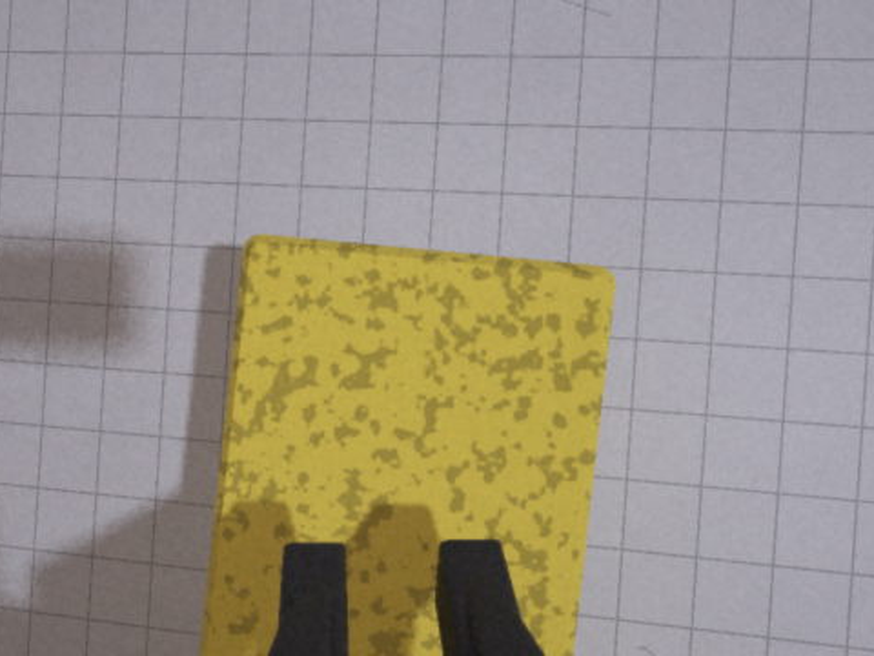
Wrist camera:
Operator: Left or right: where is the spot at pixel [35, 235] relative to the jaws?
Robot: left
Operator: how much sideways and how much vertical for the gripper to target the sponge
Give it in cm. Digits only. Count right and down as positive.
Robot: (0.4, -0.8)
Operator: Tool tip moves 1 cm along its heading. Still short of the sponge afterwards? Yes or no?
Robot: yes
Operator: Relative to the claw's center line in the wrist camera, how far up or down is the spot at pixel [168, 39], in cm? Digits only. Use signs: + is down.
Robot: -6.4
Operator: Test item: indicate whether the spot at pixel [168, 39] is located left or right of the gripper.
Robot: left
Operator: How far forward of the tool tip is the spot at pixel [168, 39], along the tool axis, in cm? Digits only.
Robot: 10.0
